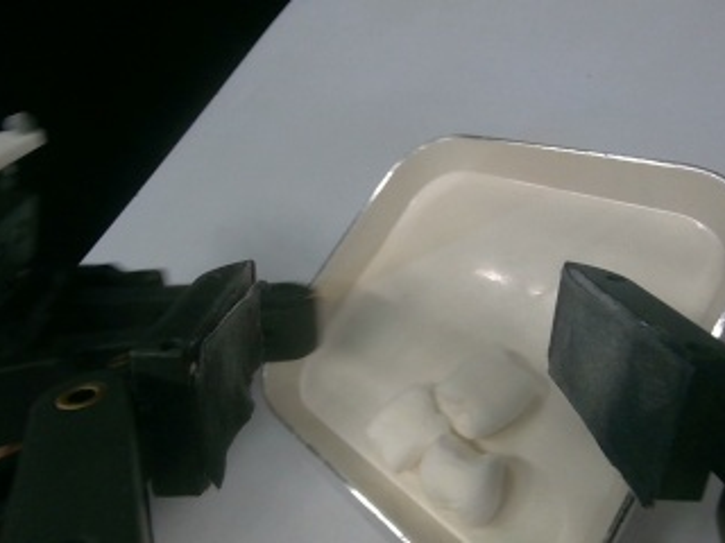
- distance camera the point at (481, 78)
- Its depth is about 27.4 centimeters.
- Depth of the point at (519, 164) from the viewer?
- Approximately 21.3 centimeters.
- Please tell me the depth of the point at (291, 410) as seen from the camera.
- That's 21.0 centimeters.
- How far away from the viewer does the point at (386, 84) sit?
- Maybe 32.4 centimeters.
- Estimate the distance from the camera to the point at (497, 290).
- Roughly 19.8 centimeters.
- Which is further into the scene, the point at (581, 87) or the point at (583, 335)?
- The point at (581, 87), by depth.
